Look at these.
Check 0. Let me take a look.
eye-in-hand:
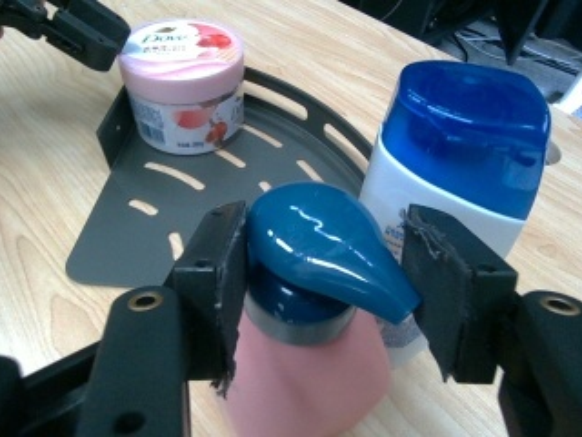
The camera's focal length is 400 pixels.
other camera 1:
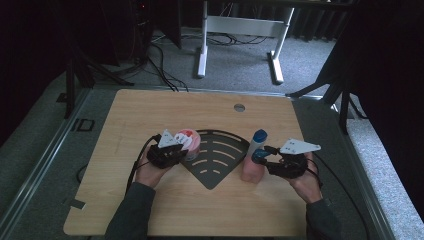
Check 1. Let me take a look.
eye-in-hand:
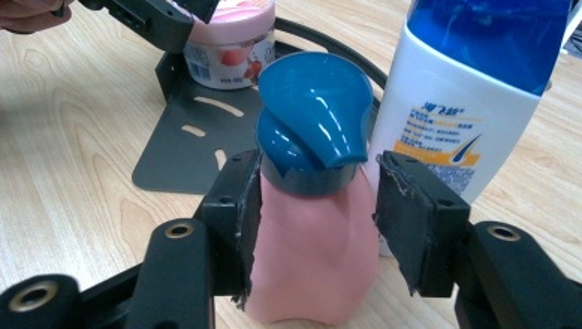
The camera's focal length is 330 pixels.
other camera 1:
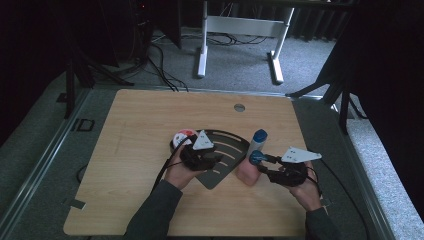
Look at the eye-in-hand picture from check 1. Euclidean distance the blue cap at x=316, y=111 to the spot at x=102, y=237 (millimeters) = 207
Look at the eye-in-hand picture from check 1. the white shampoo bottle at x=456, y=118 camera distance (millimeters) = 121
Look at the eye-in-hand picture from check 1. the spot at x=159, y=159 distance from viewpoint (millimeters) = 263
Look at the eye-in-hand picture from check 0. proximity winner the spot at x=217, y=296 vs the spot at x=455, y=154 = spot at x=217, y=296
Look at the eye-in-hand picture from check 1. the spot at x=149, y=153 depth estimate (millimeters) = 268
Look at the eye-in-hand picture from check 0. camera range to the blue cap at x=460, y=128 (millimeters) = 104
